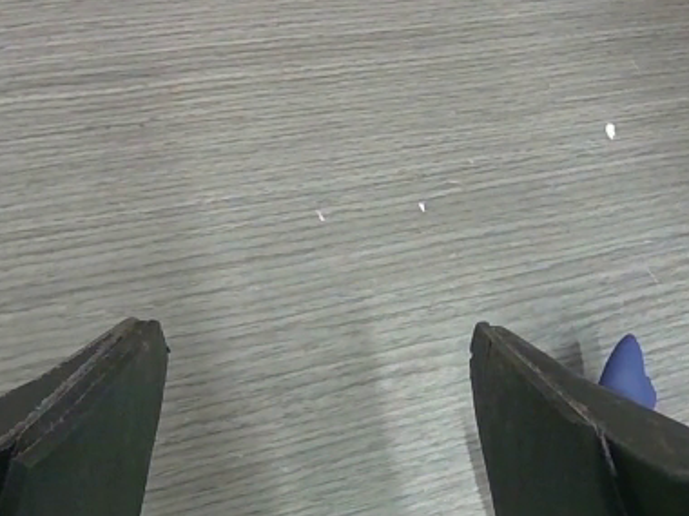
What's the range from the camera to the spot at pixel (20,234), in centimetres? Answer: Approx. 20.5 cm.
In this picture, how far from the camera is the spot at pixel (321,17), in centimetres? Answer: Approx. 24.1 cm.
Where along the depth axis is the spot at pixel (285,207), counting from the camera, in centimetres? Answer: Approx. 22.5 cm.
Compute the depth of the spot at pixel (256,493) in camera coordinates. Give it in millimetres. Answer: Approx. 207 mm.
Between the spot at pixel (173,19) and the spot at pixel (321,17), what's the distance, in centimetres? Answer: Approx. 4.9 cm.
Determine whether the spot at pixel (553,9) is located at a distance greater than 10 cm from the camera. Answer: Yes.
